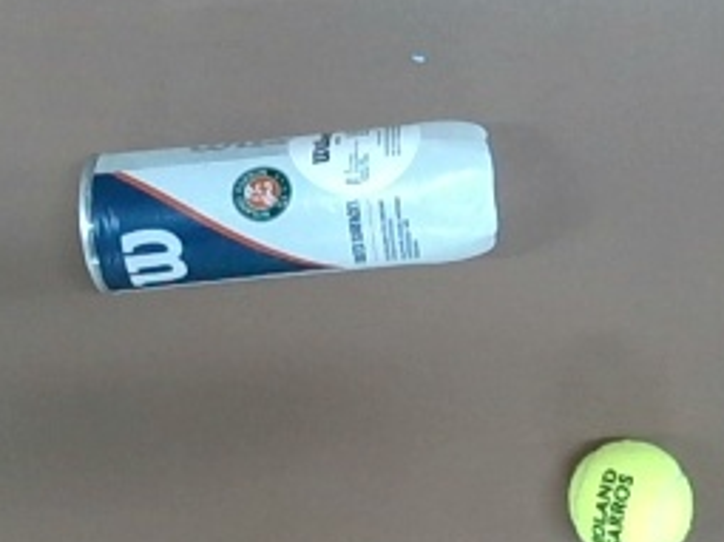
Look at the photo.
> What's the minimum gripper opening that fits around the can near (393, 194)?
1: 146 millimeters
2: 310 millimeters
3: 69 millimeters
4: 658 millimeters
3: 69 millimeters
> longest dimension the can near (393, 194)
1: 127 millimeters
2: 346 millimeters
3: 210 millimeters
3: 210 millimeters
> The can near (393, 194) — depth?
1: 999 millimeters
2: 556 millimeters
2: 556 millimeters
